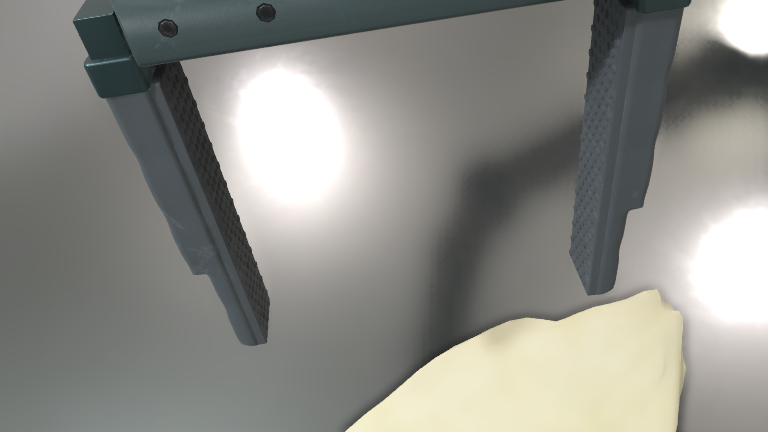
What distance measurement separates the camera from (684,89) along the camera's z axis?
0.51 m

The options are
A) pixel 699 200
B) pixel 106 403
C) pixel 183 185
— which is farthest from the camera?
pixel 699 200

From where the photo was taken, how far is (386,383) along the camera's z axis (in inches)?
16.27

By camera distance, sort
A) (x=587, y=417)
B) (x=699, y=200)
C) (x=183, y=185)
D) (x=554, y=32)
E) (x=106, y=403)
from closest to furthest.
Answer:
(x=183, y=185)
(x=587, y=417)
(x=106, y=403)
(x=699, y=200)
(x=554, y=32)

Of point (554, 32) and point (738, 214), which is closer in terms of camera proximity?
point (738, 214)

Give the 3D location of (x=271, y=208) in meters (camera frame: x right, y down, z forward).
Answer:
(-0.087, -0.006, 0.490)

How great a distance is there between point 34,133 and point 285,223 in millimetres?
253

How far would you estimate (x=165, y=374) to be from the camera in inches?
16.96

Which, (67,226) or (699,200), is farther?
(67,226)

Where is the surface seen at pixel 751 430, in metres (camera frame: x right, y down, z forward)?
(0.220, 0.128, 0.378)

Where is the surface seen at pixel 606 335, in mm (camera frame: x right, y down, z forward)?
(142, 76, 404)

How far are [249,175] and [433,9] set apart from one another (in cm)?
37.3

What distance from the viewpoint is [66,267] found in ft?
1.58

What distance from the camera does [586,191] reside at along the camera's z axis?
231 mm

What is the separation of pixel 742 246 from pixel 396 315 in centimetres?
24.4

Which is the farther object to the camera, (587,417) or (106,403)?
(106,403)

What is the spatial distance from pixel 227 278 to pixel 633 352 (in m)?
0.28

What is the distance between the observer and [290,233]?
0.48 meters

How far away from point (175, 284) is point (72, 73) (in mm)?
257

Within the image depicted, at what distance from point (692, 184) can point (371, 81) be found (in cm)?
26.7

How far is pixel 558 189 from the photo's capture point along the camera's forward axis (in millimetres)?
474

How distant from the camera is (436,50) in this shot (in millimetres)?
556

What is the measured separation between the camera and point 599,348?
0.40 meters
